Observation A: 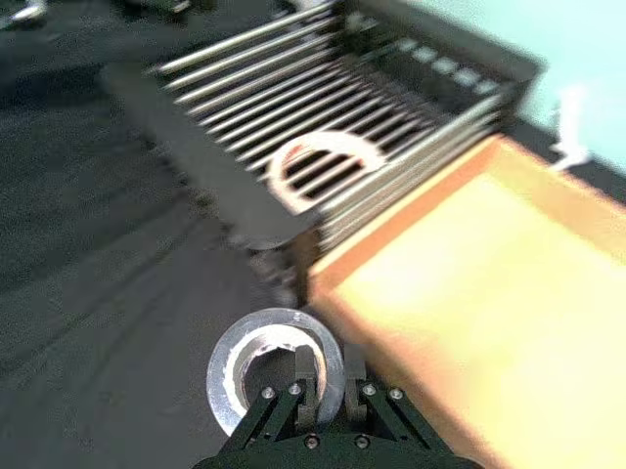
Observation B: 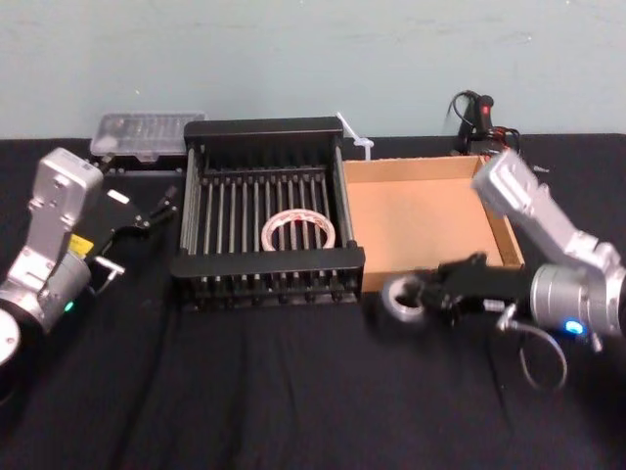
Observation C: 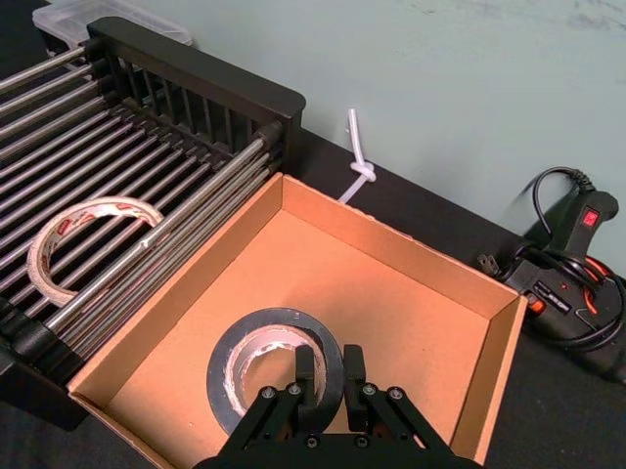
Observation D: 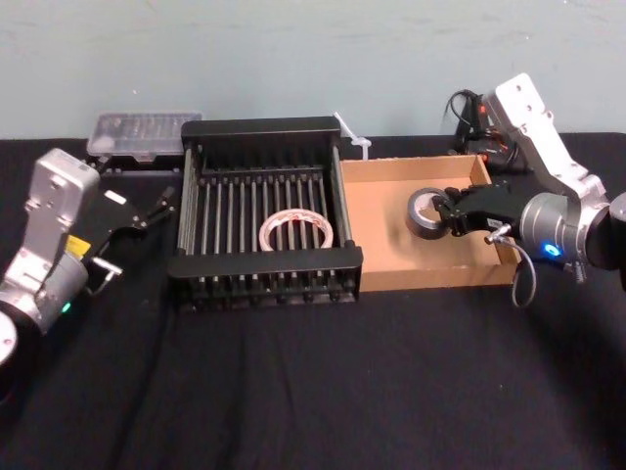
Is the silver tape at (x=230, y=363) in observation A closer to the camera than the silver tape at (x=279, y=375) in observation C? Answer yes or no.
Yes.
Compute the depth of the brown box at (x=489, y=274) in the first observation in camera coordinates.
~27.6cm.
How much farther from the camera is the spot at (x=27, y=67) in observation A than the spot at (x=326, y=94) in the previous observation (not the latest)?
8.3cm.
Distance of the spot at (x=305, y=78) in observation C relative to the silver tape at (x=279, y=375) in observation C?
~26.9cm.
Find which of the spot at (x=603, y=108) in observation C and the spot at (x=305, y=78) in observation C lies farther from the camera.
The spot at (x=305, y=78) in observation C.
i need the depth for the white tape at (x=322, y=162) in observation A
~32.9cm.
